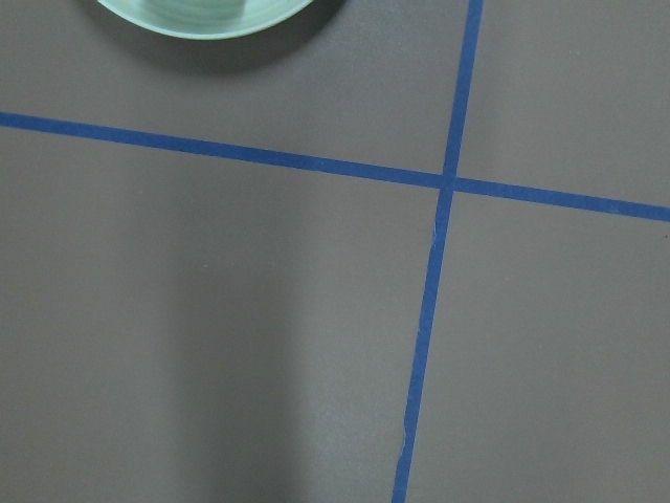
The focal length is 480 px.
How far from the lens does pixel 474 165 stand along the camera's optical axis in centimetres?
35.6

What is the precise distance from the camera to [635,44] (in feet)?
1.150

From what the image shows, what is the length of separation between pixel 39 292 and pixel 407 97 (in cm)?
31.0

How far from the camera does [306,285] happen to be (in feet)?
1.187

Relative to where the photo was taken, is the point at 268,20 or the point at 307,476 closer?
the point at 268,20

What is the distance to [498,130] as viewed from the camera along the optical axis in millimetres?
355

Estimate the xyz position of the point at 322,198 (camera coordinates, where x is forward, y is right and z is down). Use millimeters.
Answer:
(358, -9, -38)

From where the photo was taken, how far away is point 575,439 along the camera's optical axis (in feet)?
1.208

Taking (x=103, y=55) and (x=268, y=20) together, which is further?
(x=103, y=55)

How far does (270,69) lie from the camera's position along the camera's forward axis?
0.352 metres

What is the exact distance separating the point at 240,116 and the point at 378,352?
203 millimetres

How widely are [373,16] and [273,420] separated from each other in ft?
1.013

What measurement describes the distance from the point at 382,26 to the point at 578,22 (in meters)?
0.142

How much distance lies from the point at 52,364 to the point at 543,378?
0.372 metres

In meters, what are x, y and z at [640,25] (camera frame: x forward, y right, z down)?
(0.350, 0.222, -0.163)

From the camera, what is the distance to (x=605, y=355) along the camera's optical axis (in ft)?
1.195

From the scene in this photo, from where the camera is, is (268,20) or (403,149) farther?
(403,149)

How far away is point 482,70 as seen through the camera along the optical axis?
35.2 centimetres

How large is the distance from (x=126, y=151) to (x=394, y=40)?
0.212 m

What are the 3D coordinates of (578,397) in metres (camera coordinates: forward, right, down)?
(0.366, 0.185, 0.112)

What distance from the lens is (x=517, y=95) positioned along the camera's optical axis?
353 millimetres
